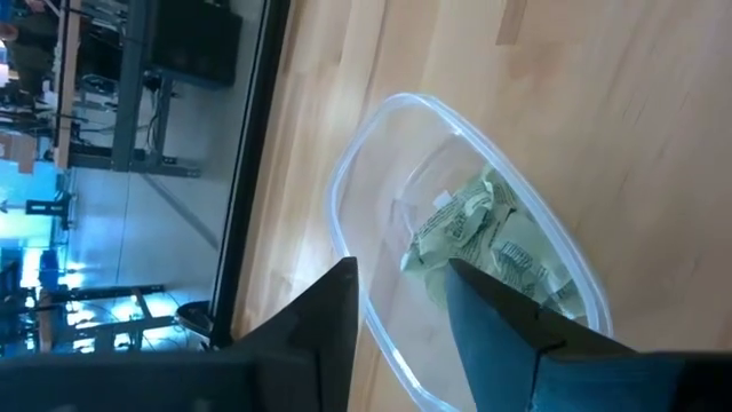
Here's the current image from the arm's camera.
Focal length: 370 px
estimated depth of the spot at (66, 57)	209.4 cm.
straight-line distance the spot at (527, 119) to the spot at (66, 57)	275.9 cm.
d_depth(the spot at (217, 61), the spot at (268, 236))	190.9 cm.
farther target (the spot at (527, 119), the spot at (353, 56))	The spot at (353, 56).
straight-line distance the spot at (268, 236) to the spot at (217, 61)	228.3 cm.
